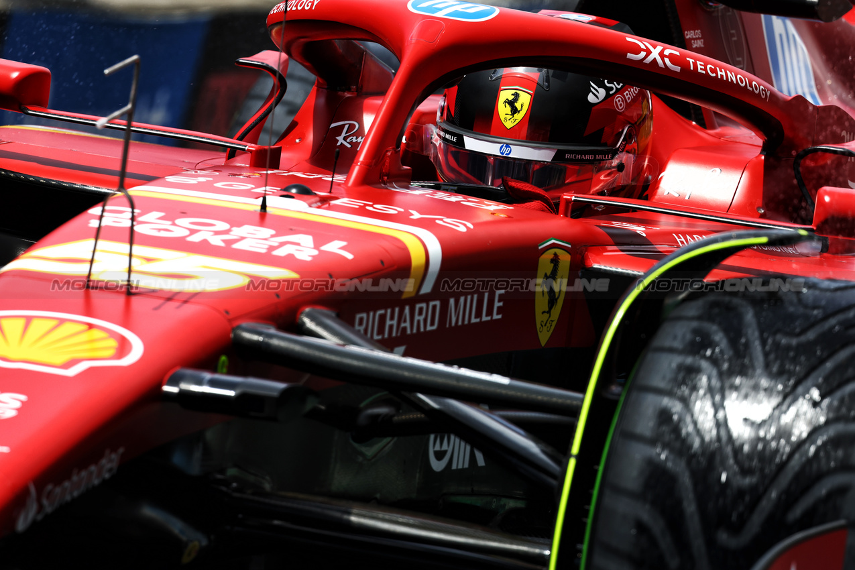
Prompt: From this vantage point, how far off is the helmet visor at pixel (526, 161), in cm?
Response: I'd estimate 184.1 centimeters.

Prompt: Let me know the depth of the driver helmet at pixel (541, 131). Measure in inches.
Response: Estimated at 72.7 inches.

